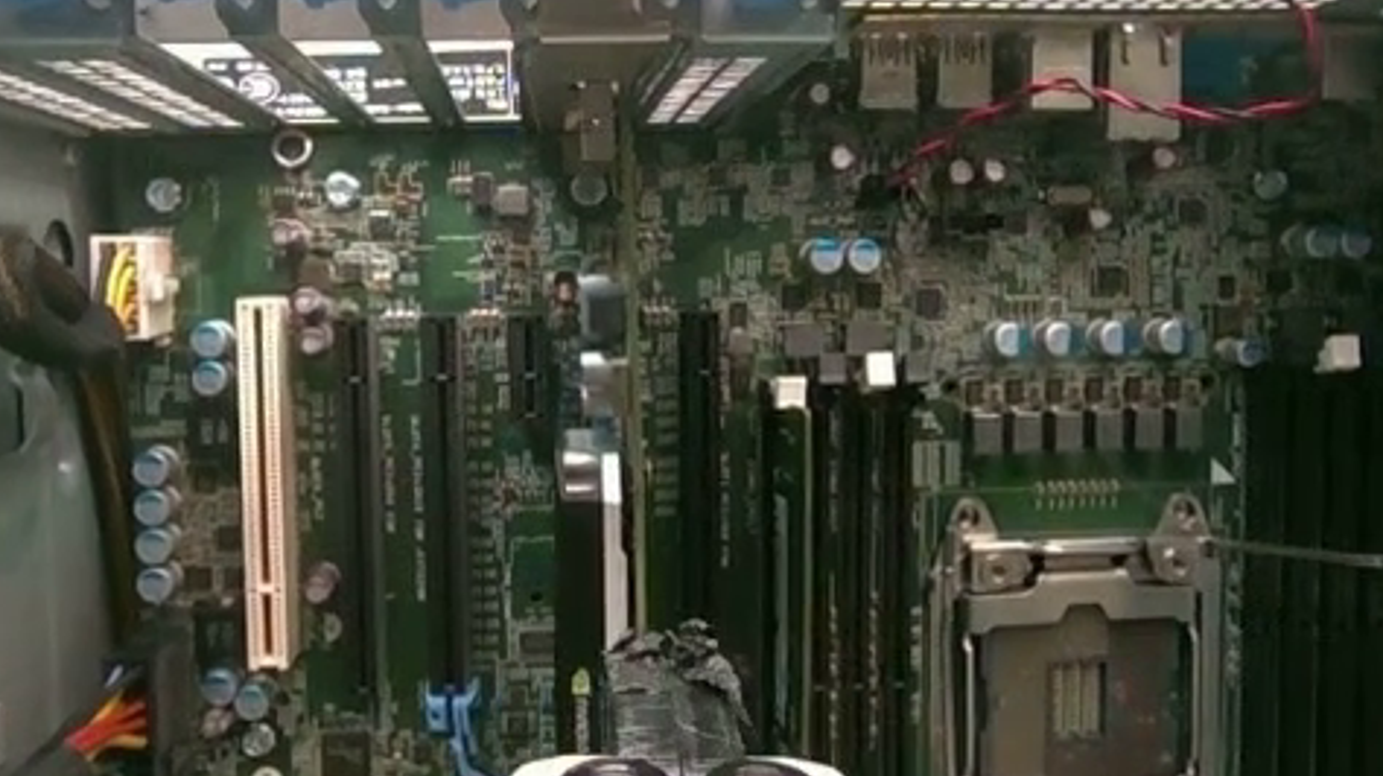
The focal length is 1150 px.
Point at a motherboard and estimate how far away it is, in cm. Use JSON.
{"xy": [506, 398], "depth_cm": 27.7}
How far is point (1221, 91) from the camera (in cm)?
28.1
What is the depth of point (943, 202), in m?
0.280
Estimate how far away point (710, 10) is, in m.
0.167
